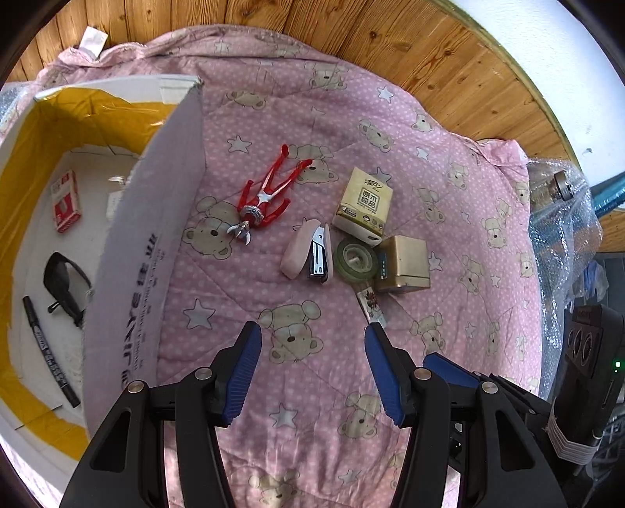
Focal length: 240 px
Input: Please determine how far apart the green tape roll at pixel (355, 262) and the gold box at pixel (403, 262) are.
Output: 5.1 cm
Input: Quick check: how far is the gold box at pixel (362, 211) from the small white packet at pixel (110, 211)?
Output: 21.5 cm
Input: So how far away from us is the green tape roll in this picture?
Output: 24.7 cm
